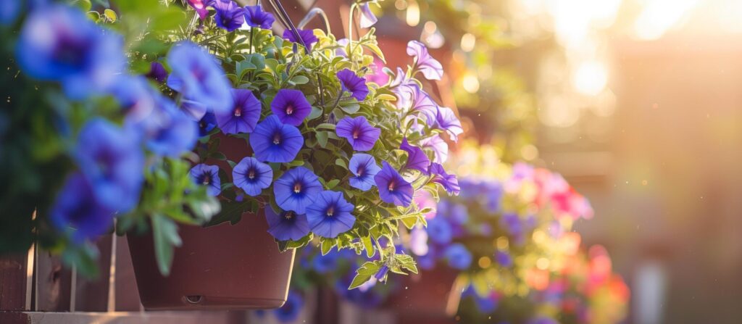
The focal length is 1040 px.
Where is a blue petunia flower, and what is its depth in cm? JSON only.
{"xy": [69, 51], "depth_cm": 62.8}
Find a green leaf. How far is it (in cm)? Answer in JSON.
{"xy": [164, 241], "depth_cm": 67.1}
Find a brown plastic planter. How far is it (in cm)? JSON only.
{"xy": [215, 269], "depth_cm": 109.3}
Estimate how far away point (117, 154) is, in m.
0.622
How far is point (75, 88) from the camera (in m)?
0.619
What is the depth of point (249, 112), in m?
1.003
